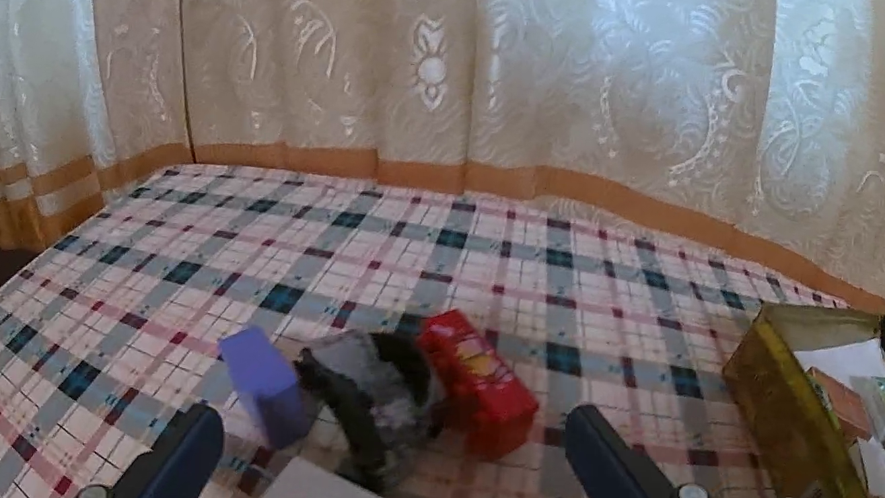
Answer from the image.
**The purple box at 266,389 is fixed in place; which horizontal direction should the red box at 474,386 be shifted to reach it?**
Left.

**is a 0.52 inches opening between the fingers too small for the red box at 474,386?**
Yep.

